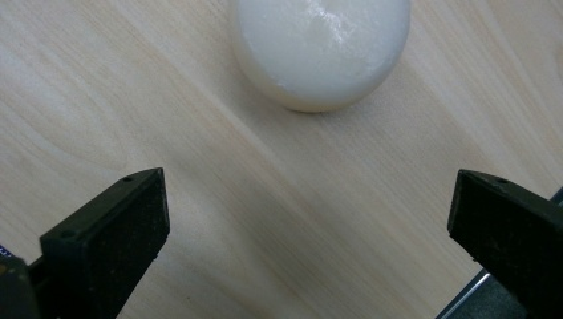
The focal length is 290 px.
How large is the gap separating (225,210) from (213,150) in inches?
1.13

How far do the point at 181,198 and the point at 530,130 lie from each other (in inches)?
7.11

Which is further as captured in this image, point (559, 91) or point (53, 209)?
point (559, 91)

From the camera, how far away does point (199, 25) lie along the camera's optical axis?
0.418 ft

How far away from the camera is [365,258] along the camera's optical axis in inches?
5.78

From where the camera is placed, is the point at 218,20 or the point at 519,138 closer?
the point at 218,20

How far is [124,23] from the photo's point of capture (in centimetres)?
12.4

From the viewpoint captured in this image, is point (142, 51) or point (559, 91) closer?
point (142, 51)

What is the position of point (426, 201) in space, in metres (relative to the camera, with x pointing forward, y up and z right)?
(0.147, -0.022, 0.075)

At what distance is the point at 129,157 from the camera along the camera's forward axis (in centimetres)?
13.0

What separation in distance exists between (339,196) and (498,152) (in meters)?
0.088

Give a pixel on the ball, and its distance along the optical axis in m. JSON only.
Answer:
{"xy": [321, 51], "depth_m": 0.095}

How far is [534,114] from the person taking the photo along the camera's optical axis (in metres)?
0.149

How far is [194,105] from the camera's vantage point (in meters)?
0.131

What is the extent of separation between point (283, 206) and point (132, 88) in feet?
0.286

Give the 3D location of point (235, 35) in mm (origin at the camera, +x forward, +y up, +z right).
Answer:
(98, 42, -15)

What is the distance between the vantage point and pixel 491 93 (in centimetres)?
14.5

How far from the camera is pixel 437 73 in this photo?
0.141 meters
